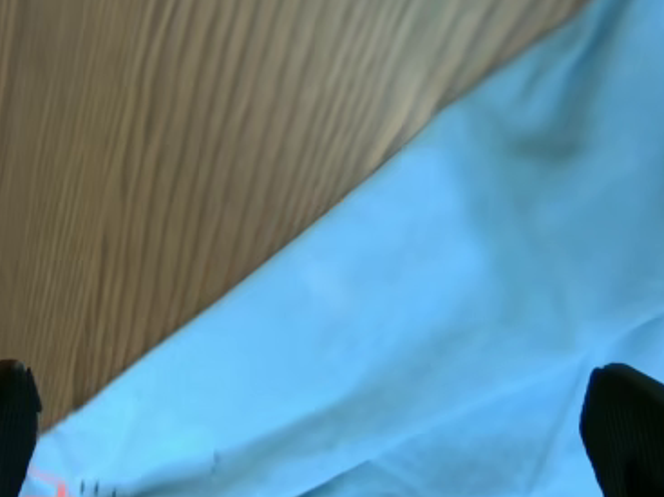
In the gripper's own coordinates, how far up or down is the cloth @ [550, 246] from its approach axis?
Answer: 48 mm down
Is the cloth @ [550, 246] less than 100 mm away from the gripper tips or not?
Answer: no
